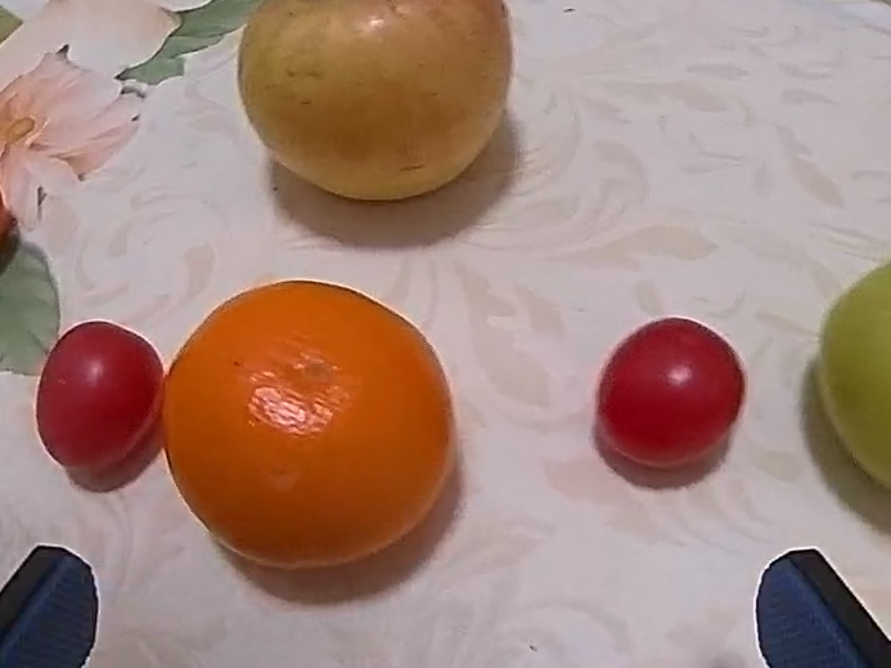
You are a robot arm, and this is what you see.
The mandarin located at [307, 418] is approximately 2.2 inches in width.
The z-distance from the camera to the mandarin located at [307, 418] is 5.3 inches.
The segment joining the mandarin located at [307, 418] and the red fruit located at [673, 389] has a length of 2.9 inches.
